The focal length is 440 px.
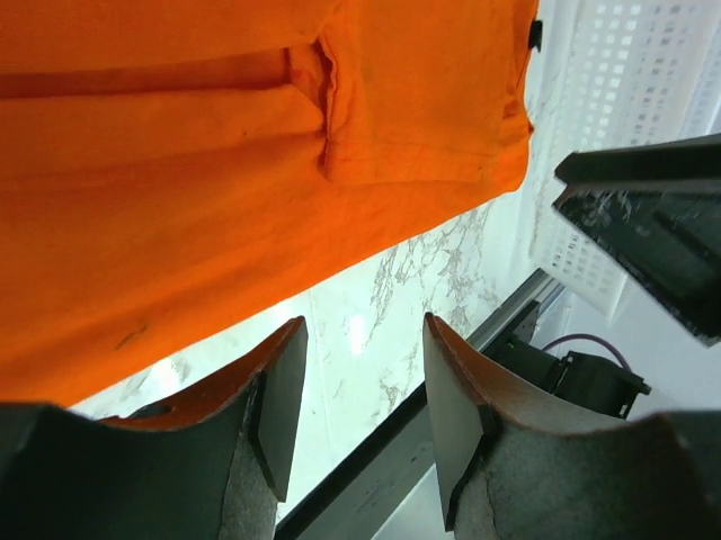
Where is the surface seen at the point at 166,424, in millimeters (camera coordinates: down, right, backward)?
(22, -29, -63)

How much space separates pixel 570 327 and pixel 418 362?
538mm

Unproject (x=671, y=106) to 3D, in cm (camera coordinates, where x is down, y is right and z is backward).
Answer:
(-12.7, 23.4, -33.4)

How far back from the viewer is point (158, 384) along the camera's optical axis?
0.611 feet

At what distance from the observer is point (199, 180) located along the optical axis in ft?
0.527

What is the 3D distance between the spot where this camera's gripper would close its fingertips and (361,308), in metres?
0.134

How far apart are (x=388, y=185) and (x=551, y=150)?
270 millimetres

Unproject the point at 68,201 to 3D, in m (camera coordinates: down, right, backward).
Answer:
(-0.021, -0.090, -0.132)

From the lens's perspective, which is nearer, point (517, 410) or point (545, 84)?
point (517, 410)

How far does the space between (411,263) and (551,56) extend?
0.717 feet

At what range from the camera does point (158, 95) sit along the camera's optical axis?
13.9cm

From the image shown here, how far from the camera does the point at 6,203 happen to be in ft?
0.396

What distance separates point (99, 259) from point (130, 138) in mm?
41

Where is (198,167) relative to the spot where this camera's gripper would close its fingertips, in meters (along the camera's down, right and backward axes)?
(-0.057, -0.059, -0.009)

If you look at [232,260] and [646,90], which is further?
[646,90]

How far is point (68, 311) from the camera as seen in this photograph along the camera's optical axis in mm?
143

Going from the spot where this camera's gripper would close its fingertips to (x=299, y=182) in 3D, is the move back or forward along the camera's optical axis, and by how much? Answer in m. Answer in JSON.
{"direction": "forward", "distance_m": 0.048}

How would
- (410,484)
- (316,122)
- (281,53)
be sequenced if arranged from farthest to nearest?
(410,484) → (316,122) → (281,53)

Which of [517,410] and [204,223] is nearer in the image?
[517,410]

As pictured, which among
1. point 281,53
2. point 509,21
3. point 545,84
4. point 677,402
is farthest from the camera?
point 677,402

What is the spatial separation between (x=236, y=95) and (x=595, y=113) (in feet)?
1.148

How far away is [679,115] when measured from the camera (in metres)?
0.333

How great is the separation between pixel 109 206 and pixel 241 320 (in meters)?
0.079

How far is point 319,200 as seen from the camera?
213 millimetres

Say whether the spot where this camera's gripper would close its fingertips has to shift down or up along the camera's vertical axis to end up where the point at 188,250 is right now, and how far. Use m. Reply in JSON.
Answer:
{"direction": "up", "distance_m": 0.027}

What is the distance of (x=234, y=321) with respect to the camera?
199 mm

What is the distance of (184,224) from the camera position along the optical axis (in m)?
0.163
